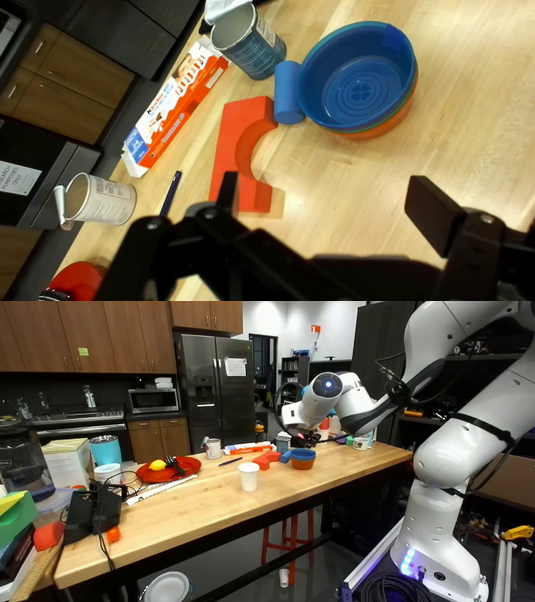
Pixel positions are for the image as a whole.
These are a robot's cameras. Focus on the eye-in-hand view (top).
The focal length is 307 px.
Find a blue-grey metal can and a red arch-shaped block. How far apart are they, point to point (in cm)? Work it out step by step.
Blue-grey metal can: pixel (259, 52), depth ~ 41.8 cm
Red arch-shaped block: pixel (229, 137), depth ~ 43.7 cm
Difference across the image ~ 12.4 cm
Depth difference = 43.7 - 41.8 = 1.9 cm
Distance = sqrt(difference across the image**2 + depth difference**2) = sqrt(12.4**2 + 1.9**2) = 12.5 cm
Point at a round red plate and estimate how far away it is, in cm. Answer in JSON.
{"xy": [75, 278], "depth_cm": 57.3}
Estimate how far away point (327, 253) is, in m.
0.337
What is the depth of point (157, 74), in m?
2.760
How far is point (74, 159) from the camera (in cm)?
257.6
